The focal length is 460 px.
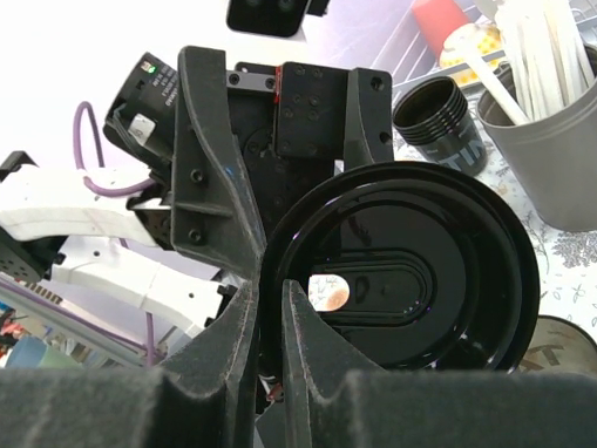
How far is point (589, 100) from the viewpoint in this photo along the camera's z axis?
0.385 metres

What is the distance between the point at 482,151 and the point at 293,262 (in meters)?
0.541

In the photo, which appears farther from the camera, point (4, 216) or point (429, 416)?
point (4, 216)

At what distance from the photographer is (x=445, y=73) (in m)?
0.739

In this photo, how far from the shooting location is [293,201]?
0.250m

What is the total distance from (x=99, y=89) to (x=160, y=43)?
116mm

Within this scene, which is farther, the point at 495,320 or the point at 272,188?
the point at 272,188

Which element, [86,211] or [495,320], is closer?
[495,320]

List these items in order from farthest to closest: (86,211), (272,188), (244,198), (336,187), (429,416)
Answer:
(86,211) > (272,188) > (244,198) > (336,187) > (429,416)

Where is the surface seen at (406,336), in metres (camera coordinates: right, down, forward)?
(0.038, 0.040, 0.164)

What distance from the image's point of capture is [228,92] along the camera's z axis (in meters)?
0.238

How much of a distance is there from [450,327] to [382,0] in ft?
2.655

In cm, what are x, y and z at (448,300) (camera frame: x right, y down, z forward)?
(5.2, 2.7, 16.1)

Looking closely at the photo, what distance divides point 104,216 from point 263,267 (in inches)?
11.80

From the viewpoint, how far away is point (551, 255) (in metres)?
0.488

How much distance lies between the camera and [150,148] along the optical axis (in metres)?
0.307

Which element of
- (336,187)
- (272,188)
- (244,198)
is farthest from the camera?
(272,188)

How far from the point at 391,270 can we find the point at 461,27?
70.8 centimetres

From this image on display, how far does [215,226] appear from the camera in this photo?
0.692 ft

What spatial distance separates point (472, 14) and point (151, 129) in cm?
75.6

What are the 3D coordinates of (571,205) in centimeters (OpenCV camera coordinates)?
(26.7, -1.8, 46.1)

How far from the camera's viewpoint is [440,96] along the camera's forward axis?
60.6 centimetres

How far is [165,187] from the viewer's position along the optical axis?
14.89 inches
